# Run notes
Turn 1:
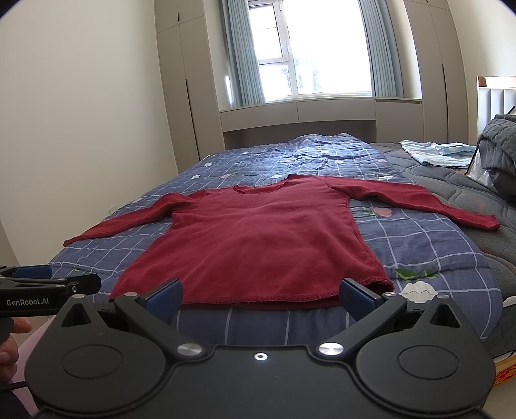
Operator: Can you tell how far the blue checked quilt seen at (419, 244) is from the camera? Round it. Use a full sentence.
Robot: The camera is 31 centimetres from the blue checked quilt seen at (419, 244).
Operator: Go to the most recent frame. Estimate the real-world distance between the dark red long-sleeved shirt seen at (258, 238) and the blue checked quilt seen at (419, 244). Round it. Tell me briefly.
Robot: Straight line: 25 centimetres.
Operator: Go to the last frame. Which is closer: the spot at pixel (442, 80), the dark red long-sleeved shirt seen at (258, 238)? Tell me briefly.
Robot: Going with the dark red long-sleeved shirt seen at (258, 238).
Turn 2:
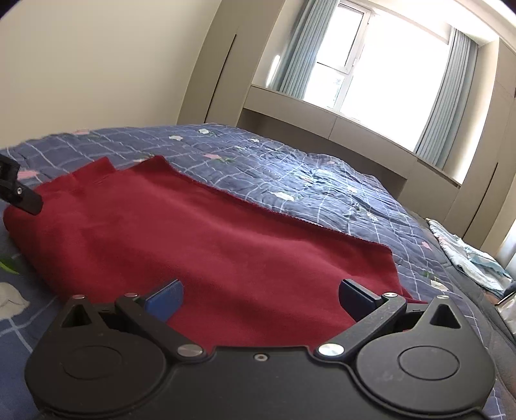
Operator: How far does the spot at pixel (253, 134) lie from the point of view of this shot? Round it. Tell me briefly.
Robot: I'd estimate 124 centimetres.
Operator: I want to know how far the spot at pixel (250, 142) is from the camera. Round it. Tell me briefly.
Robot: The depth is 102 centimetres.
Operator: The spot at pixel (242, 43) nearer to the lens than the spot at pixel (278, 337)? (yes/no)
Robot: No
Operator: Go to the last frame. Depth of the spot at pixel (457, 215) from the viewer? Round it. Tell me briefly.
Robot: It's 150 centimetres away.
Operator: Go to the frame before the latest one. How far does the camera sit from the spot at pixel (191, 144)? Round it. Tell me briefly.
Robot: Around 219 centimetres.
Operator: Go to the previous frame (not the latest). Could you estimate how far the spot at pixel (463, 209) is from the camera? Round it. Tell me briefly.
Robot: The camera is 45 centimetres from the spot at pixel (463, 209).
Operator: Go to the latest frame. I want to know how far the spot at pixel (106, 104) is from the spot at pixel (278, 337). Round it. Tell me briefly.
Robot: 157 centimetres or so.
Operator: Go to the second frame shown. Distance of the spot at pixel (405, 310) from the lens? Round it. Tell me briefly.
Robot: It's about 8 centimetres away.
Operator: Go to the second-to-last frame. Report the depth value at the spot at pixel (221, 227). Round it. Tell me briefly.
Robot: 48 centimetres.
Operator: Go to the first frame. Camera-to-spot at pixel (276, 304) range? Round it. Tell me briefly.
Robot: Roughly 26 centimetres from the viewpoint.
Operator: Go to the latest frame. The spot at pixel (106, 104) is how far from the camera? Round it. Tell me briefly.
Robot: Approximately 112 centimetres.
